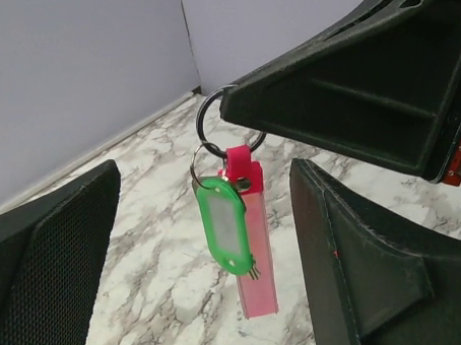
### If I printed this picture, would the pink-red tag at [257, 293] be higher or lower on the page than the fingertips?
lower

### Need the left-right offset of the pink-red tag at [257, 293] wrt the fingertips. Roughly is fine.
0.02 m right

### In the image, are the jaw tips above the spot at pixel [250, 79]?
no

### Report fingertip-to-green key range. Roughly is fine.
0.02 m

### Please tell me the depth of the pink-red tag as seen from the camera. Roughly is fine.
0.17 m

